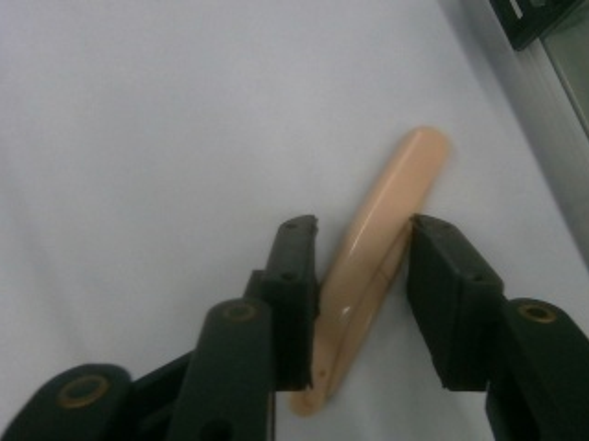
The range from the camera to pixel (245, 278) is 4.5 in.
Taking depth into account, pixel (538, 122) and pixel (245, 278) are 3.7 in apart.
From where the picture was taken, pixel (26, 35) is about 4.8 in away.
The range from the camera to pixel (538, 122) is 4.2 in.
